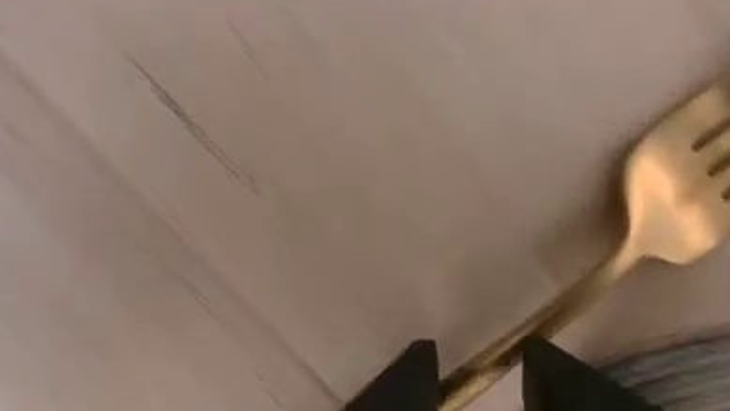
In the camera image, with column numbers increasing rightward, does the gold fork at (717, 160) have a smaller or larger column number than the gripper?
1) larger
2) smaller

1

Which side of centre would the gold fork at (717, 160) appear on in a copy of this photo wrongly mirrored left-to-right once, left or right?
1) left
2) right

1

